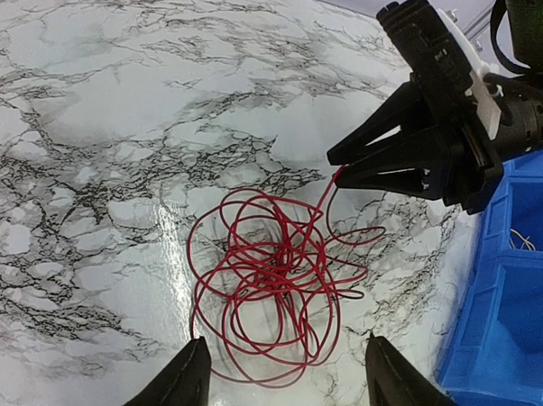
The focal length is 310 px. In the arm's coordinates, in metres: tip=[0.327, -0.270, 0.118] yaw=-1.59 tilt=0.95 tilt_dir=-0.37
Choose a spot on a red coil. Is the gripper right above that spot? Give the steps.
Red coil: at (286, 270)
Spot straight below the gripper: (217, 342)
Error right in the picture: about 0.050 m
Error up in the picture: about 0.054 m
Picture right, in the arm's axes = (cos(yaw), sin(yaw)) = (cos(-1.59), sin(-1.59)) = (-0.019, -1.000)
Picture up, in the arm's axes = (-sin(yaw), cos(yaw)) = (1.000, -0.019)
Move = error right * picture right + error up * picture up = 0.050 * (-0.019, -1.000) + 0.054 * (1.000, -0.019) = (0.053, -0.051) m
Target = tip + move = (0.327, -0.270) + (0.053, -0.051) = (0.380, -0.321) m
Distance to move = sqrt(0.053^2 + (-0.051)^2) = 0.074 m
Lined up (within 0.02 m)? 0.074 >= 0.02, so no
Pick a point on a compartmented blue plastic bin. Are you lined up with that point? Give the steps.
Compartmented blue plastic bin: at (507, 356)
Spot straight below the gripper: (217, 342)
Error right in the picture: about 0.372 m
Error up in the picture: about -0.065 m
Picture right, in the arm's axes = (cos(yaw), sin(yaw)) = (cos(-1.59), sin(-1.59)) = (-0.019, -1.000)
Picture up, in the arm's axes = (-sin(yaw), cos(yaw)) = (1.000, -0.019)
Move = error right * picture right + error up * picture up = 0.372 * (-0.019, -1.000) + (-0.065) * (1.000, -0.019) = (-0.072, -0.371) m
Target = tip + move = (0.327, -0.270) + (-0.072, -0.371) = (0.255, -0.641) m
Distance to move = sqrt((-0.072)^2 + (-0.371)^2) = 0.378 m
Lined up (within 0.02 m)? 0.378 >= 0.02, so no
